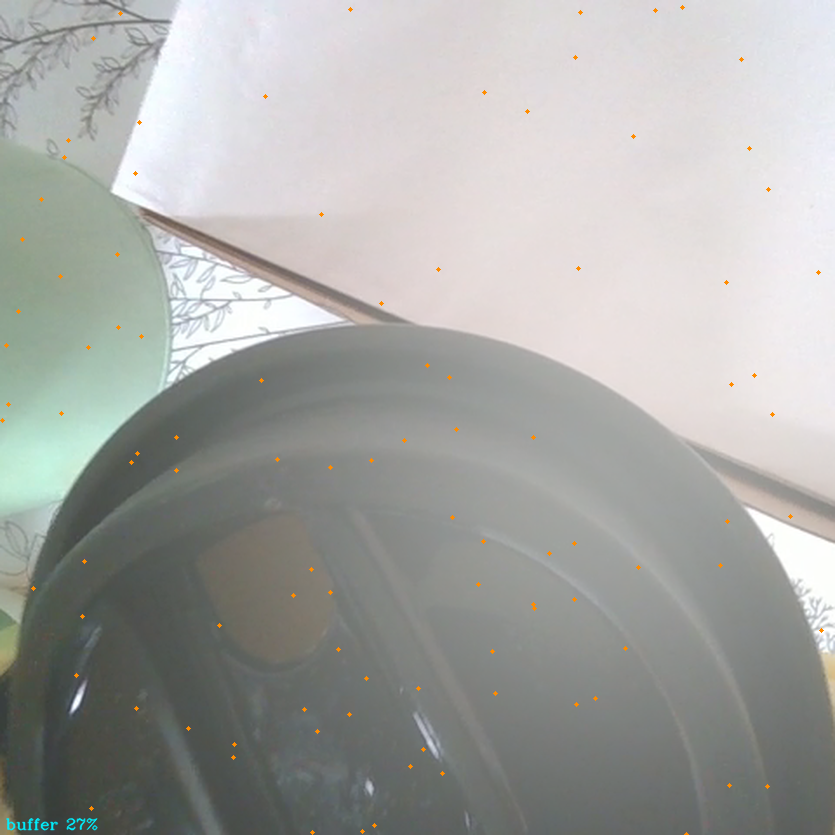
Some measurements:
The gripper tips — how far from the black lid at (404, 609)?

0.040 meters

